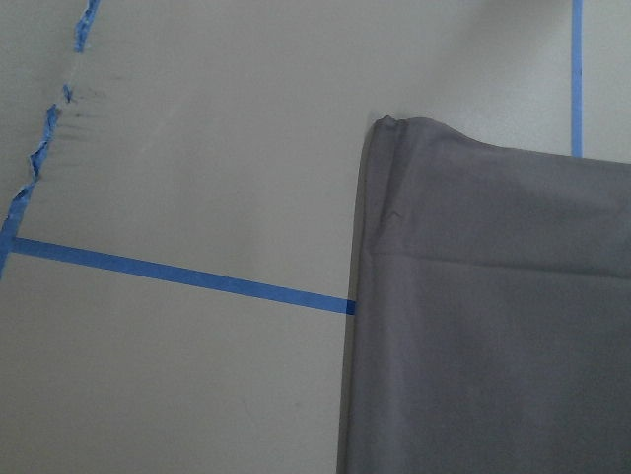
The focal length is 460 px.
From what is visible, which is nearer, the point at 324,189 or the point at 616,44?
the point at 324,189

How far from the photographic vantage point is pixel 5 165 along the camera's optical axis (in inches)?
11.95

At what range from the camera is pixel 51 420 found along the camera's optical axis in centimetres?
27.2

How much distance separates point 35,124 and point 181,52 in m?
0.115

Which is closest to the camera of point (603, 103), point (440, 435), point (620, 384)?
point (440, 435)

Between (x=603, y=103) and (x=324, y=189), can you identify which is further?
(x=603, y=103)

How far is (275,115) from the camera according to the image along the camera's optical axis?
1.133 feet

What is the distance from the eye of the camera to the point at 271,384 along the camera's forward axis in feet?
0.975

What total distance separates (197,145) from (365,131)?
0.126 metres

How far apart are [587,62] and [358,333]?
0.322m

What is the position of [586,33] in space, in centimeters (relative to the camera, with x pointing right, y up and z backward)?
(24.7, 18.9, -41.7)

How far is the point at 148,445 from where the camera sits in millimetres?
277

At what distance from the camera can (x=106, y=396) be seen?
0.919 feet

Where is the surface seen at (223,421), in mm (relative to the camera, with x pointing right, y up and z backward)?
(-58, -114, -287)

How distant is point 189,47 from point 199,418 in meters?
0.264

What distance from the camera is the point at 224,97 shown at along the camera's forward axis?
0.342 meters

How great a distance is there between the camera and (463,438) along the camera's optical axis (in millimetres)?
308

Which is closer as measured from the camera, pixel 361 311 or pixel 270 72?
pixel 361 311

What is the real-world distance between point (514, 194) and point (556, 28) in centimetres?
17.4

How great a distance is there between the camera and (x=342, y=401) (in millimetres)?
302

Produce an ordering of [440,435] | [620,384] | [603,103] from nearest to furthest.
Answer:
[440,435]
[620,384]
[603,103]

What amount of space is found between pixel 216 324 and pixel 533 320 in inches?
8.97

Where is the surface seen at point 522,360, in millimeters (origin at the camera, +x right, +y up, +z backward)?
(147, -87, -328)
